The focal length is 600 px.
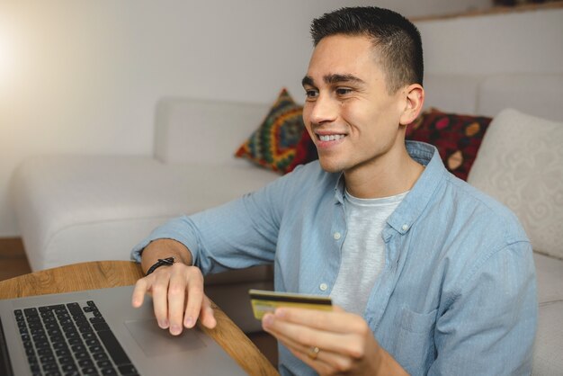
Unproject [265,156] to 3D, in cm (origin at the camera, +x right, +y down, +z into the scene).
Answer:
(-7, -15, 284)

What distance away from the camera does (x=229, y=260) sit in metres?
1.38

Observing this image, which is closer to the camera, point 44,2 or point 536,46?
point 536,46

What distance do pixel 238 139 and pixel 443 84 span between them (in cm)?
102

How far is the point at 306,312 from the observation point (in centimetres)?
65

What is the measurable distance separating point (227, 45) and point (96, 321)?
7.91ft

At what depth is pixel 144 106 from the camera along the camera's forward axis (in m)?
3.01

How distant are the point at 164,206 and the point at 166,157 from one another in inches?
33.7

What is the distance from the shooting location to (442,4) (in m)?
3.53

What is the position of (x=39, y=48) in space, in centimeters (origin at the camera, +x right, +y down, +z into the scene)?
(-111, -64, 276)

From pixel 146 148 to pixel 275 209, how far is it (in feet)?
6.05

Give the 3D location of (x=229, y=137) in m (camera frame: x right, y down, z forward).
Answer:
(-0.25, -0.25, 2.96)

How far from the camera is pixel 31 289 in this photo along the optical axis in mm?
1008

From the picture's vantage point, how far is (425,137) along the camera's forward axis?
78.8 inches

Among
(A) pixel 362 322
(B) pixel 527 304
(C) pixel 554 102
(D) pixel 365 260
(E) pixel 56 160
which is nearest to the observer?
(A) pixel 362 322

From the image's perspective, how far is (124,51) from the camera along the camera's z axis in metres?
2.92

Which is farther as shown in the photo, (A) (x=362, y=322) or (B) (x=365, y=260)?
(B) (x=365, y=260)

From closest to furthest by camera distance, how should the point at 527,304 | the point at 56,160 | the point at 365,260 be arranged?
the point at 527,304
the point at 365,260
the point at 56,160

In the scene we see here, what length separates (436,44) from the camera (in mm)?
2680

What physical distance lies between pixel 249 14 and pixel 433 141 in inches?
59.9

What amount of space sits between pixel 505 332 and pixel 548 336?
1.13 feet

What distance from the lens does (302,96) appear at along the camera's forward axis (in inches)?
134

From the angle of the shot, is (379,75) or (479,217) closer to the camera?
(479,217)
